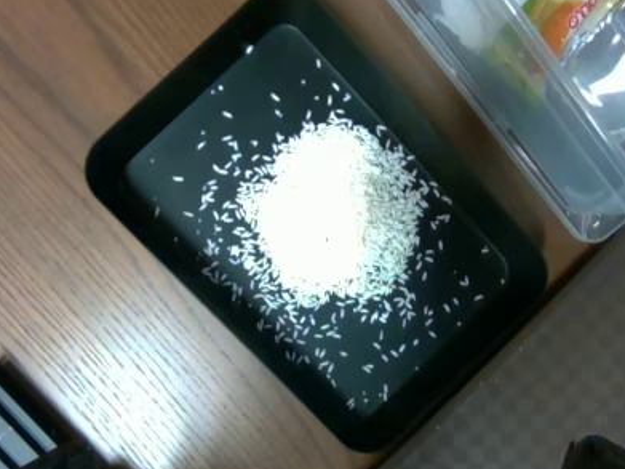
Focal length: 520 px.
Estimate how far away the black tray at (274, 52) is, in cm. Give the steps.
Actual size ≈ 30.3 cm
Edge pixels: (178, 67), (468, 379)
Apparent size = √((468 - 178)² + (379 - 67)²) = 426 px
Distance from the camera = focal length × actual size / apparent size = 520 × 30.3 / 426 = 37.0 cm
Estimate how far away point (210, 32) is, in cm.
35.8
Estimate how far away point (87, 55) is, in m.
0.351
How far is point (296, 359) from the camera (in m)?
0.375
